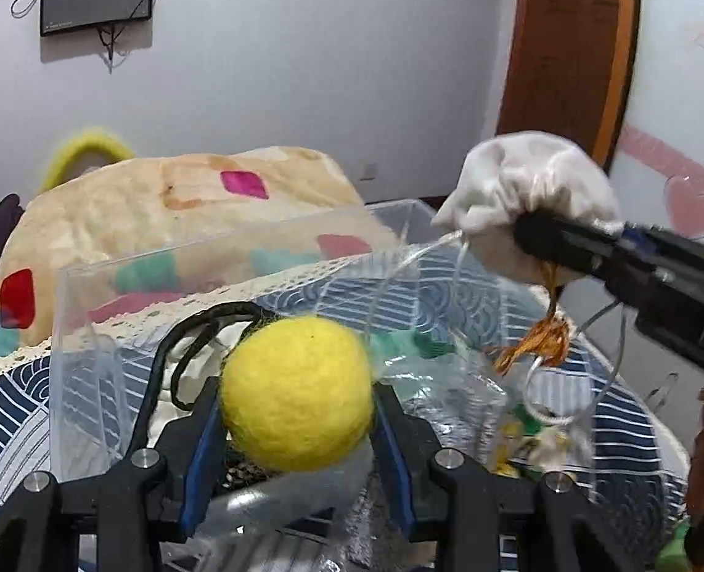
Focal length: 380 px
Seen from the camera, pixel 273,340 lies at a depth of 103 mm.
From the lens, pixel 40,349 is about 215 mm away.
Between pixel 32,143 and pixel 384,177, the one that lies farther from the camera is pixel 384,177.
Looking through the camera, pixel 215,93 is about 1232 mm away.
Relative to the camera, pixel 468,200 sits at a depth of 145 mm.
Pixel 394,131 is at a depth of 1789 mm.
